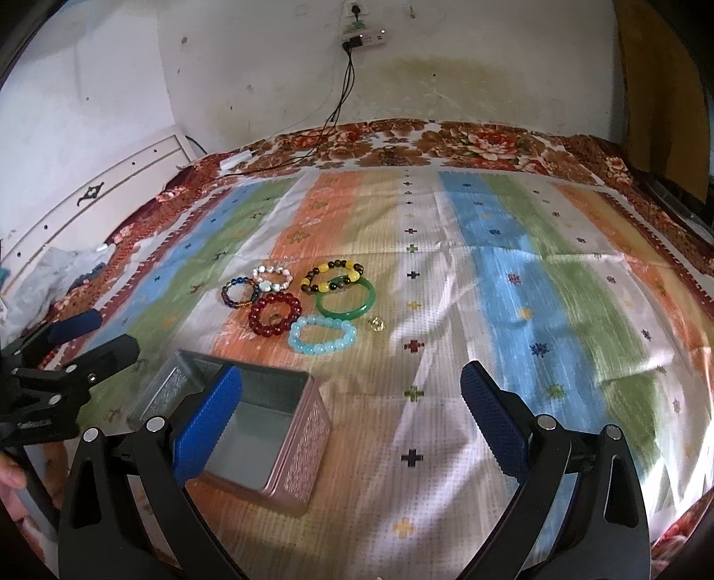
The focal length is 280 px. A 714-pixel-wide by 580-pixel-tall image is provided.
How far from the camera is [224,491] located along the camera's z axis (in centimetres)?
16.0

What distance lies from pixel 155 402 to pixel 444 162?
852 millimetres

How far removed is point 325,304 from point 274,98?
3.473 ft

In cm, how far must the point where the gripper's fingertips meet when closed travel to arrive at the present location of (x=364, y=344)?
15.2

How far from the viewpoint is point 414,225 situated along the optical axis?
17.63 inches

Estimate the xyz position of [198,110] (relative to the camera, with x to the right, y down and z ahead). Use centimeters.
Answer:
(-76.8, -88.8, 95.3)

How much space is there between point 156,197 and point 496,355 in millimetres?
1181

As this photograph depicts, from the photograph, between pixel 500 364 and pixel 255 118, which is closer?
pixel 500 364

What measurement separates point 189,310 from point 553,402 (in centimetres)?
45.7

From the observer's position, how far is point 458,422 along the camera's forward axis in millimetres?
191

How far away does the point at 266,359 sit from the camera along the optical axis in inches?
10.85

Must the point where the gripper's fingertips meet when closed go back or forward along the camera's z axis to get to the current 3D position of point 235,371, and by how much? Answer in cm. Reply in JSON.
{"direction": "back", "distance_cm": 2.6}

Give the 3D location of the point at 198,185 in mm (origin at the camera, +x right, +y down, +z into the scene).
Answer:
(-605, -411, 875)

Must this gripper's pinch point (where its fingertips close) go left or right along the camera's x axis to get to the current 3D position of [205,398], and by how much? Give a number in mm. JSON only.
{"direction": "left", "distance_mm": 53}

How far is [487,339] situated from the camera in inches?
10.19

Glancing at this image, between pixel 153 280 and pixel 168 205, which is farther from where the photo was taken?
pixel 168 205

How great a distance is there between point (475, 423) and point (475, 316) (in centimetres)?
13.3

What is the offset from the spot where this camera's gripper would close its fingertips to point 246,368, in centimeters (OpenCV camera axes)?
(-8.7, 2.3, 6.8)

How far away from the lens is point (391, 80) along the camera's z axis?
0.809 metres

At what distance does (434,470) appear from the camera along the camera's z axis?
0.536 feet

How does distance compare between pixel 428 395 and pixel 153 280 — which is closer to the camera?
pixel 428 395

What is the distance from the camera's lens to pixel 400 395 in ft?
0.729

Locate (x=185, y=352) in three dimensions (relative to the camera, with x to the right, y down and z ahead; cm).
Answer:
(-15.6, 5.5, 21.3)

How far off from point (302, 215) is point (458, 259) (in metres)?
0.327

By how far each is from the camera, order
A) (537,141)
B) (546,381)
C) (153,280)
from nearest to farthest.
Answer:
(546,381) → (153,280) → (537,141)

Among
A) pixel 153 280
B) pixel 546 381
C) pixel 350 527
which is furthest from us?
pixel 153 280

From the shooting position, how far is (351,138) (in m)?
0.920
